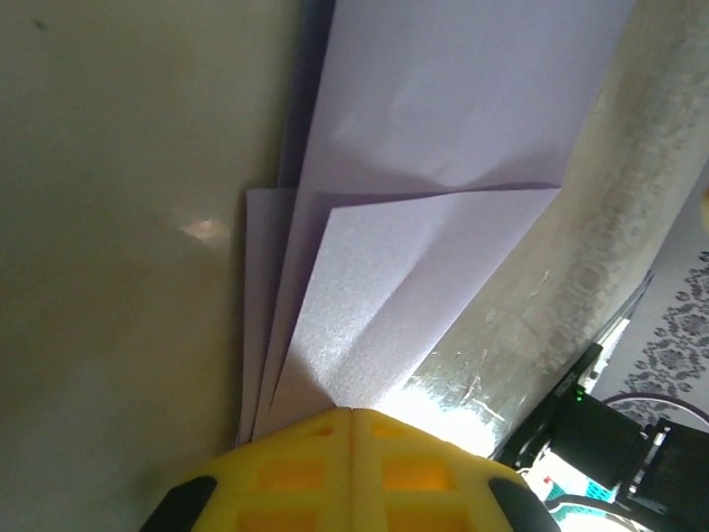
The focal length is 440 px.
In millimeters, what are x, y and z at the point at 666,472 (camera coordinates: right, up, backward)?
(229, -151, -321)

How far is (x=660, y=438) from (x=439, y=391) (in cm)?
30.2

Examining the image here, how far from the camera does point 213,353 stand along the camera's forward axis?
66 mm

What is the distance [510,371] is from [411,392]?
10.5cm

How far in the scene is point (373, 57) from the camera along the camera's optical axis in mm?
61

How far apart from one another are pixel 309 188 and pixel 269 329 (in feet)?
0.078

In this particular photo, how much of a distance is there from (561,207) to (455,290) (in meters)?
0.071

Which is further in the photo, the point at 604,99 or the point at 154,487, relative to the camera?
the point at 604,99

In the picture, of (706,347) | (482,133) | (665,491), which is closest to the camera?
(482,133)

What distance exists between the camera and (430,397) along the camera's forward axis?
0.484ft

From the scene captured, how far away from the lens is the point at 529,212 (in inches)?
5.30

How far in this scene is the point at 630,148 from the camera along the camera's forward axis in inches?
7.84

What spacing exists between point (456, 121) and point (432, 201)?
0.050ft

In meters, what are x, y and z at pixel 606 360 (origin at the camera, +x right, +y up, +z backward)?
(0.353, -0.132, -0.615)

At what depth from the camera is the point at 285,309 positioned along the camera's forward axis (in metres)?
0.070

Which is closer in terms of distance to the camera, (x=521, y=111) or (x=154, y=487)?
(x=154, y=487)

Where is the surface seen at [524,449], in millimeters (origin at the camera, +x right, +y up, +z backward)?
(131, -141, -336)

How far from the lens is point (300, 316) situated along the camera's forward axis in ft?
0.240

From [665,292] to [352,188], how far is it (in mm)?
668

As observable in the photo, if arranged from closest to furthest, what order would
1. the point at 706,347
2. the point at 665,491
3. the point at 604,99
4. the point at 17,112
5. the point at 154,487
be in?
the point at 17,112 < the point at 154,487 < the point at 604,99 < the point at 665,491 < the point at 706,347

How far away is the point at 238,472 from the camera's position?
2.58 inches

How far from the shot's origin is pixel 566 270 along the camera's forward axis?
0.212m
